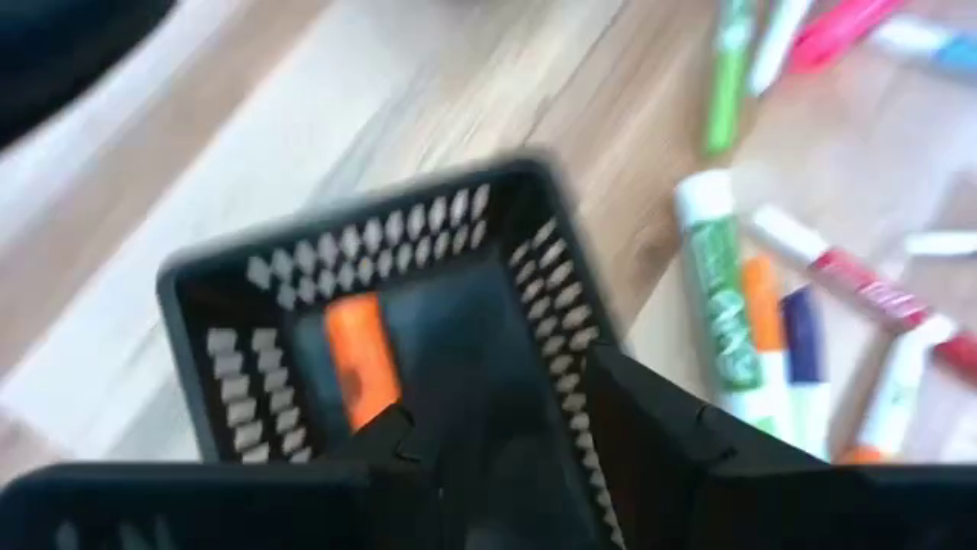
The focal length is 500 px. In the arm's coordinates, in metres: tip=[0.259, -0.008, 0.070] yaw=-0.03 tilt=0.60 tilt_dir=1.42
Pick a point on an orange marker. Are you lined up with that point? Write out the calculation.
Orange marker: at (354, 321)
Going straight down, the gripper lands at: (502, 381)
Gap right in the image ≈ -0.052 m
Gap up in the image ≈ 0.018 m
Image right, in the arm's axes = (cos(yaw), sin(yaw)) = (cos(-0.03), sin(-0.03)) = (1.000, -0.030)
Image up, in the arm's axes = (-sin(yaw), cos(yaw)) = (0.030, 1.000)
Move = gap right * image right + gap up * image up = -0.052 * (1.000, -0.030) + 0.018 * (0.030, 1.000) = (-0.051, 0.020) m
New position = tip + move = (0.259, -0.008) + (-0.051, 0.020) = (0.208, 0.012) m
Distance to move = sqrt((-0.051)^2 + 0.020^2) = 0.055 m
Lined up (within 0.02 m)? 0.055 >= 0.02, so no
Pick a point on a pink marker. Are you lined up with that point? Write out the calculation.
Pink marker: at (796, 239)
Going straight down, the gripper lands at: (502, 381)
Gap right in the image ≈ 0.117 m
Gap up in the image ≈ 0.057 m
Image right, in the arm's axes = (cos(yaw), sin(yaw)) = (cos(-0.03), sin(-0.03)) = (1.000, -0.030)
Image up, in the arm's axes = (-sin(yaw), cos(yaw)) = (0.030, 1.000)
Move = gap right * image right + gap up * image up = 0.117 * (1.000, -0.030) + 0.057 * (0.030, 1.000) = (0.119, 0.053) m
New position = tip + move = (0.259, -0.008) + (0.119, 0.053) = (0.378, 0.045) m
Distance to move = sqrt(0.119^2 + 0.053^2) = 0.130 m
Lined up (within 0.02 m)? 0.130 >= 0.02, so no
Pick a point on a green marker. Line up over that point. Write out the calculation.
Green marker: at (735, 37)
Going straight down, the gripper lands at: (502, 381)
Gap right in the image ≈ 0.097 m
Gap up in the image ≈ 0.142 m
Image right, in the arm's axes = (cos(yaw), sin(yaw)) = (cos(-0.03), sin(-0.03)) = (1.000, -0.030)
Image up, in the arm's axes = (-sin(yaw), cos(yaw)) = (0.030, 1.000)
Move = gap right * image right + gap up * image up = 0.097 * (1.000, -0.030) + 0.142 * (0.030, 1.000) = (0.101, 0.139) m
New position = tip + move = (0.259, -0.008) + (0.101, 0.139) = (0.360, 0.131) m
Distance to move = sqrt(0.101^2 + 0.139^2) = 0.172 m
Already lined up (within 0.02 m)? 0.172 >= 0.02, so no
